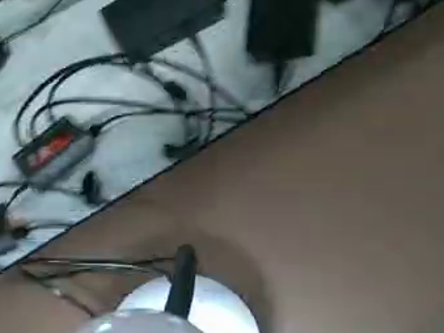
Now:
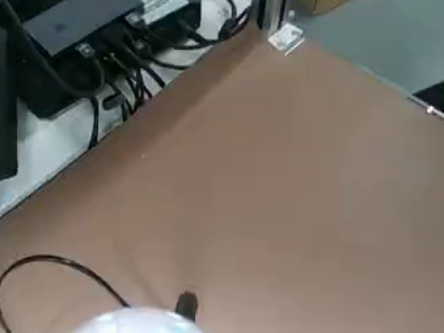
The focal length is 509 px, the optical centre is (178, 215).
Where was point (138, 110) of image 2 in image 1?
[430, 9]
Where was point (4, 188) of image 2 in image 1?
[297, 66]
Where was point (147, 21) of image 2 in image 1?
out of view
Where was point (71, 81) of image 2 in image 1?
out of view
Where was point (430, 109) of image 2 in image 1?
out of view
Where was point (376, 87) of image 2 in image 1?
out of view
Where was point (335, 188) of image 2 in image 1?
out of view
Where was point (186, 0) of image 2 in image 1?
out of view
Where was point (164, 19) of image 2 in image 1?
out of view
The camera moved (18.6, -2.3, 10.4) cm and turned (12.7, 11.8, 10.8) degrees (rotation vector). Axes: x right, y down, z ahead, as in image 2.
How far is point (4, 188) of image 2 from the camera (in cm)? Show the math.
In image 1: (297, 66)
Lens distortion: small
Corrected for the turn = (297, 66) rotated by (-12.7, -11.8, -10.8) degrees = (170, 176)
Disparity in x = 170 - 4 = 166 px
Pixels from centre = 170 - 178 = -8 px
Depth = (focal length * move right - pixels from centre * move ahead) / disparity = (509 * 18.6 - (-8) * 10.4) / 166 = (9467.4 - (-83.2)) / 166 = 9550.6 / 166 = 57.5 cm
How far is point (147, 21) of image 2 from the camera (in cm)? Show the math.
In image 1: out of view, so can't triangulate
Depth ~ 63.1 cm
